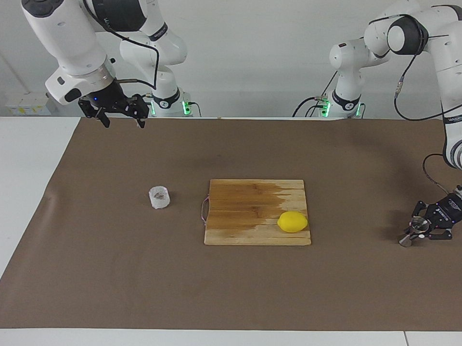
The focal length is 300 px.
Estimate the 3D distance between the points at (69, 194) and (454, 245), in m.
1.271
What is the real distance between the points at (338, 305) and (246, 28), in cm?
140.2
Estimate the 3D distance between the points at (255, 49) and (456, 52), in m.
1.143
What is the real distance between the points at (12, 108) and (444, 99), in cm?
235.1
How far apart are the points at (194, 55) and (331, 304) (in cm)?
148.2
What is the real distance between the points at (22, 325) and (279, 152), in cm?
93.0
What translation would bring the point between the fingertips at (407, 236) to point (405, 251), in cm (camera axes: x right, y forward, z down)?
0.2, 1.2, 5.0
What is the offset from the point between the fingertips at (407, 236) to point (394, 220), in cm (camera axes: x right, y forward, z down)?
-0.3, 7.2, -3.5
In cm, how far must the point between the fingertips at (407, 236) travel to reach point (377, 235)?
8.5
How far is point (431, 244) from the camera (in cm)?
92.7
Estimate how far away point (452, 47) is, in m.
0.737
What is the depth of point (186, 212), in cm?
98.0
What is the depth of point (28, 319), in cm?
78.2
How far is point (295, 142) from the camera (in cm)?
117.1
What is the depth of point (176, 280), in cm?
84.6
